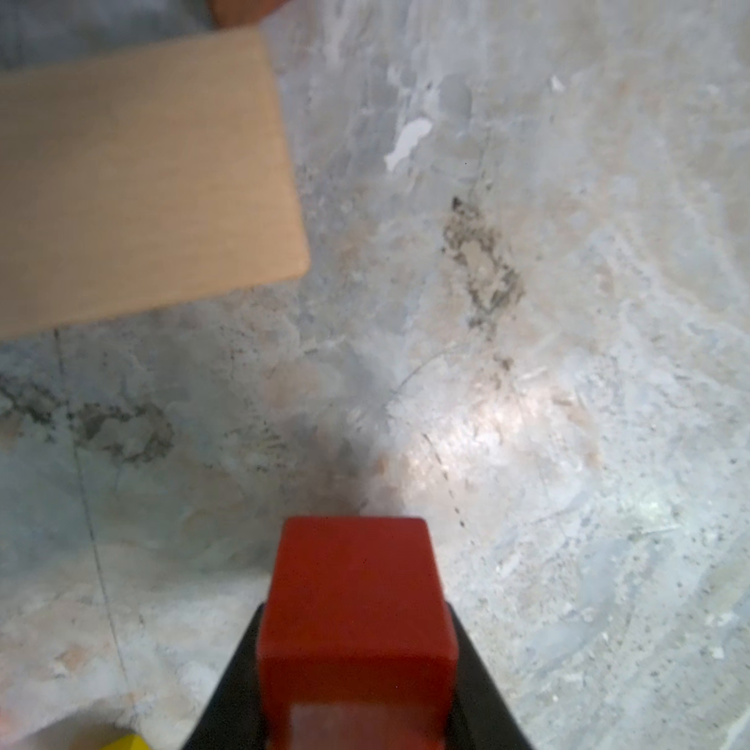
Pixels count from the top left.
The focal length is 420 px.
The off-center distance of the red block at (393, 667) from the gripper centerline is 7 millimetres right.
